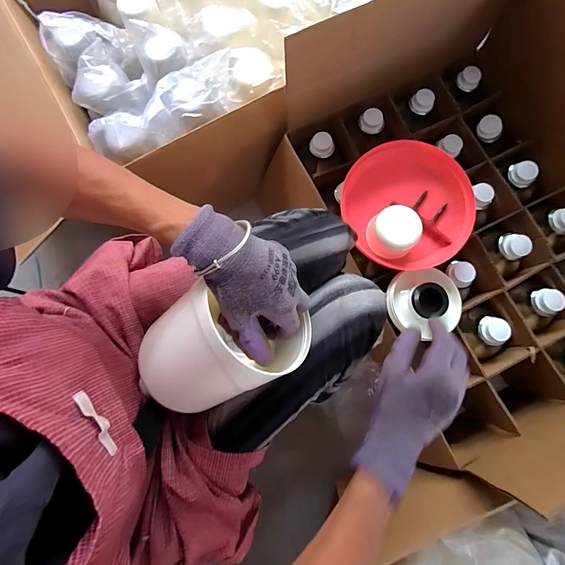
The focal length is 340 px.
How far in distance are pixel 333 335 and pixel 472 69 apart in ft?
2.137

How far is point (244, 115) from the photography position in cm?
62.8

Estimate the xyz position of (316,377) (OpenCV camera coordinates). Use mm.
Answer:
(39, 108, 402)

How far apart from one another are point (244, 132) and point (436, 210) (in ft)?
1.294

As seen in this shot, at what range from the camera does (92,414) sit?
0.314 metres

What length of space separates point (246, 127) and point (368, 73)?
25.1cm

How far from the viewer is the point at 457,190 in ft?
1.985

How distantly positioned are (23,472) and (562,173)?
2.913ft

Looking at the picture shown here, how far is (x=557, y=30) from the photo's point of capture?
55.4 centimetres

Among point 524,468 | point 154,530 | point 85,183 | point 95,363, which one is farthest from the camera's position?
point 524,468

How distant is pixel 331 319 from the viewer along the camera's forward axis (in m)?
0.387

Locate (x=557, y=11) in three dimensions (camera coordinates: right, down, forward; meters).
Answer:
(0.471, -0.463, 0.536)

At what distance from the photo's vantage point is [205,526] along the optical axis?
0.440 m

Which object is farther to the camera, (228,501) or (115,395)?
(228,501)

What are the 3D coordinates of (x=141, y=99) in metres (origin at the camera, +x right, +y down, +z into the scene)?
(-0.287, -0.375, 0.686)

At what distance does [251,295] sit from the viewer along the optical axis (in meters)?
0.303

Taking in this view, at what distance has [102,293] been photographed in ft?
1.507

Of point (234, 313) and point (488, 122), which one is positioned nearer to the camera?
point (234, 313)

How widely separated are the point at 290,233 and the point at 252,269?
0.110 meters

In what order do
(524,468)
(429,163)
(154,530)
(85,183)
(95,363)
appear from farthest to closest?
1. (429,163)
2. (524,468)
3. (154,530)
4. (95,363)
5. (85,183)

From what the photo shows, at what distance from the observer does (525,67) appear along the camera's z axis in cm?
62.0

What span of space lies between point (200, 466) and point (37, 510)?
0.746 feet

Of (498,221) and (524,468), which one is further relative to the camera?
(498,221)
